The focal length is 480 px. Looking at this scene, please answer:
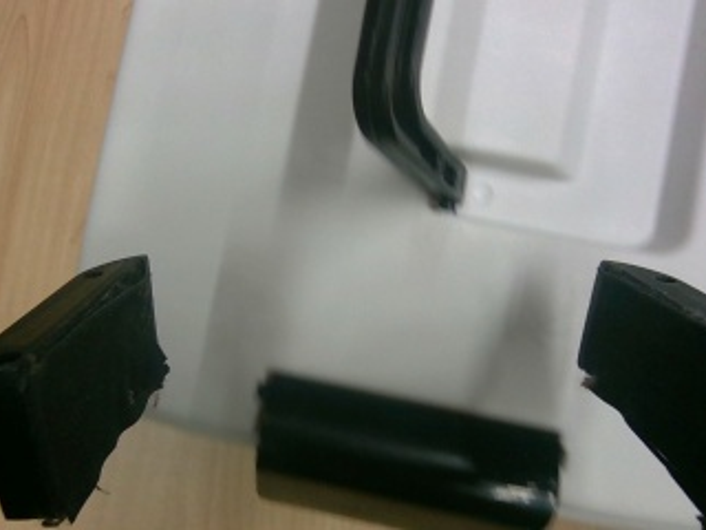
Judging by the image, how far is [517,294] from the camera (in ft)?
0.39

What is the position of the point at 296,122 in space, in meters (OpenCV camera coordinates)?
(-0.014, -0.036, 0.120)

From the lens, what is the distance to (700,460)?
0.07 m

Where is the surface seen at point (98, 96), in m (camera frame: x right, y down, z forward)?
(-0.145, -0.096, 0.264)

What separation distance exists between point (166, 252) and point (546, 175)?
3.80 inches

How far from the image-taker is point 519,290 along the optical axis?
118mm

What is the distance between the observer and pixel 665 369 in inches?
3.04

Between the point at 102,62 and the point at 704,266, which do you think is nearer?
the point at 704,266

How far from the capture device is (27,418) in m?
0.06

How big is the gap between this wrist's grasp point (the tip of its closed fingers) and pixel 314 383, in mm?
24

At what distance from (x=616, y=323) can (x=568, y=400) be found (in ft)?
0.11

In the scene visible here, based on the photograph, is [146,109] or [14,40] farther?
[14,40]

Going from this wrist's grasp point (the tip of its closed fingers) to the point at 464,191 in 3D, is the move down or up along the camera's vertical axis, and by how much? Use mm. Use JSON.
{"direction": "up", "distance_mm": 26}

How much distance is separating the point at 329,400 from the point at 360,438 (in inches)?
0.43

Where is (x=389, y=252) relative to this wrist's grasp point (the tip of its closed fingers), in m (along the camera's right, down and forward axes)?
(0.006, -0.011, 0.005)

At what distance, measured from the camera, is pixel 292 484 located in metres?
0.11

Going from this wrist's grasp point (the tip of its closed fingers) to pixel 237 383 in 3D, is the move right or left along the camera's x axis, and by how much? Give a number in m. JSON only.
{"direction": "left", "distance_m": 0.031}

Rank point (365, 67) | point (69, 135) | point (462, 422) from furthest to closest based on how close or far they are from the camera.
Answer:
point (69, 135) → point (462, 422) → point (365, 67)

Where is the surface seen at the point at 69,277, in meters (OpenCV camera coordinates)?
(-0.159, 0.007, 0.258)

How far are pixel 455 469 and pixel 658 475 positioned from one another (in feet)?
0.14

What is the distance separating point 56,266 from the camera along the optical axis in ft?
0.85

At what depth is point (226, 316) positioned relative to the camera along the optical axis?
4.62 inches

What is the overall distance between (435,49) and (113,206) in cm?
9.1

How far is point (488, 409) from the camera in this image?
116mm

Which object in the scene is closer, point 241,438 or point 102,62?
point 241,438

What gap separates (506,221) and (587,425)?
5.0 cm

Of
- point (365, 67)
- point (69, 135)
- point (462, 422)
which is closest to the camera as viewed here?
point (365, 67)
